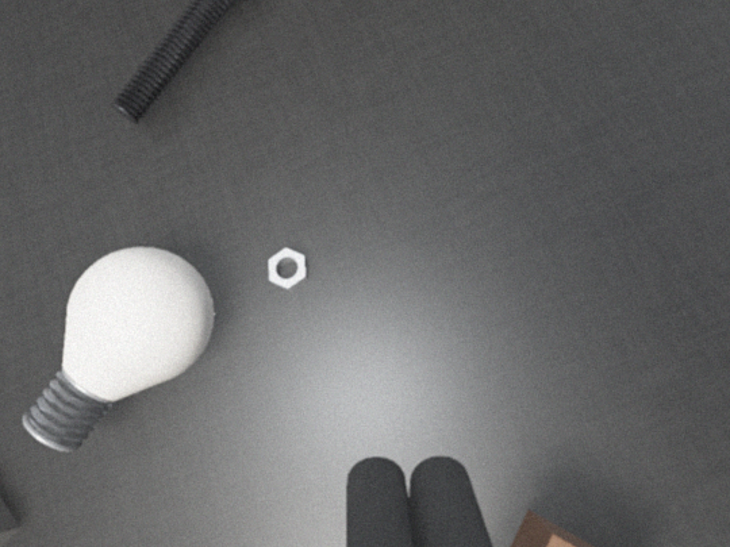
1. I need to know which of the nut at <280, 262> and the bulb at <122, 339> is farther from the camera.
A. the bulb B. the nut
B
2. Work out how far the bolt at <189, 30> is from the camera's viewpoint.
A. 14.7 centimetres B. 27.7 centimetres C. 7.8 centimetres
B
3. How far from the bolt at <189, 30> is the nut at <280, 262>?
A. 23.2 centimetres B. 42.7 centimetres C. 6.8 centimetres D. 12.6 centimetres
D
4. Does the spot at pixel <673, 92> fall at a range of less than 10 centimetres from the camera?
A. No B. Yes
A
